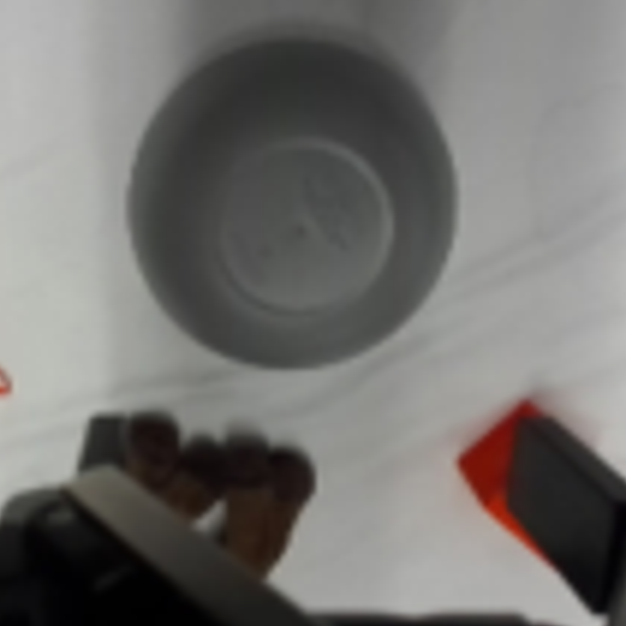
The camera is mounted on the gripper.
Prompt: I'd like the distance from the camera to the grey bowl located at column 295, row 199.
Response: 34.0 cm

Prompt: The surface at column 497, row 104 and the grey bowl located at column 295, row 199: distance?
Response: 13.2 cm

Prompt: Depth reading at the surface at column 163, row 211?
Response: 34.2 cm

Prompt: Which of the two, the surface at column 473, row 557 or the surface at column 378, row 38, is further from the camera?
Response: the surface at column 473, row 557

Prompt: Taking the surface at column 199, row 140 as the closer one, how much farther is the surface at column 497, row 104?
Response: 6.8 cm

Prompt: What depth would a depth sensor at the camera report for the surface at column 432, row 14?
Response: 38.7 cm

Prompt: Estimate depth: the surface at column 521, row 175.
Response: 41.4 cm

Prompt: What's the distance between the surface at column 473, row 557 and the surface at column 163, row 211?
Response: 29.4 cm

